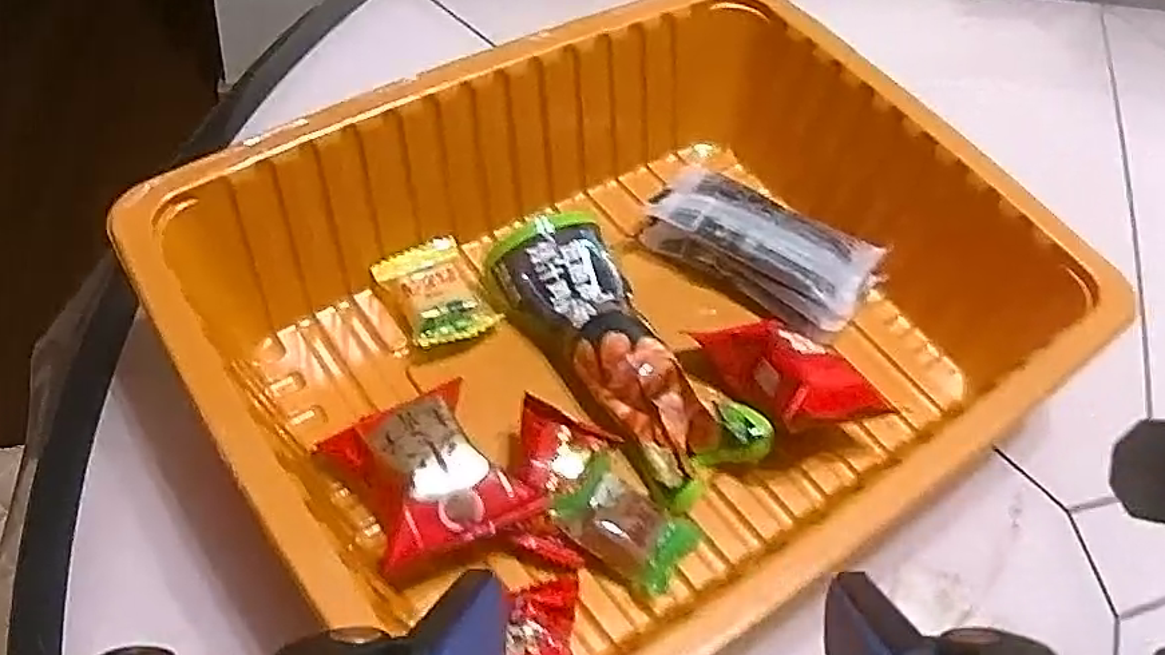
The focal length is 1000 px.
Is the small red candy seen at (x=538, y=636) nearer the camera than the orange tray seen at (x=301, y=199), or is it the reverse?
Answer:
small red candy
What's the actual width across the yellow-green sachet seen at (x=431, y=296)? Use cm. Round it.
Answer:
3
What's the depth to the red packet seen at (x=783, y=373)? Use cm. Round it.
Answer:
32
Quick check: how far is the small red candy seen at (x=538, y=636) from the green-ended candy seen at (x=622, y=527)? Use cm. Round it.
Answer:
4
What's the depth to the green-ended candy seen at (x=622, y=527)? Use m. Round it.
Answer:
0.29
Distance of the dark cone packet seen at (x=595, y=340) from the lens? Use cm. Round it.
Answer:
32
